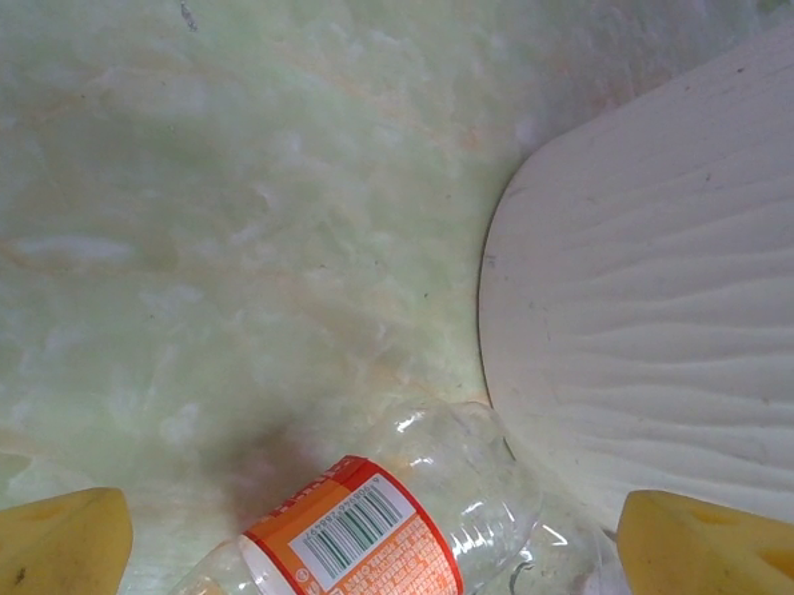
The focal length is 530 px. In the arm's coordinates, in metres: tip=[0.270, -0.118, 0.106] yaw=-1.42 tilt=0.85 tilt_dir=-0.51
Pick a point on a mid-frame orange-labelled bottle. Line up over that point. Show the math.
Mid-frame orange-labelled bottle: pixel (368, 556)
Going straight down, the gripper lands at: (211, 437)
Offset right in the image ≈ 0.026 m
Offset up in the image ≈ -0.027 m
Image right, in the arm's axes = (cos(yaw), sin(yaw)) = (cos(-1.42), sin(-1.42)) = (0.150, -0.989)
Image up, in the arm's axes = (-sin(yaw), cos(yaw)) = (0.989, 0.150)
Move = offset right × image right + offset up × image up = 0.026 × (0.150, -0.989) + (-0.027) × (0.989, 0.150) = (-0.023, -0.030) m
Goal = tip + move = (0.270, -0.118) + (-0.023, -0.030) = (0.247, -0.148) m
Length of the move = √((-0.023)² + (-0.030)²) = 0.038 m
Lined up already (within 0.02 m)? 0.038 ≥ 0.02, so no
